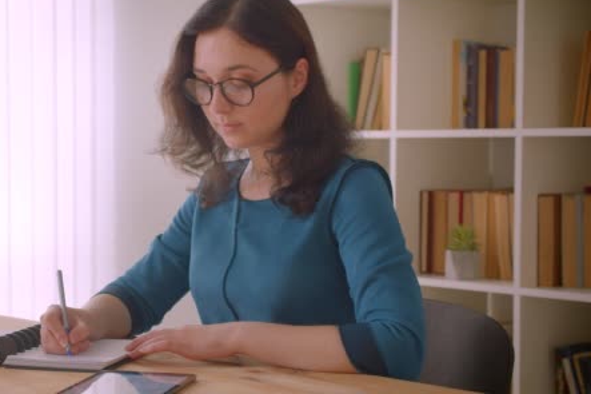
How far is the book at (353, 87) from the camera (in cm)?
322.1
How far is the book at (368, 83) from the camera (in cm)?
317.8
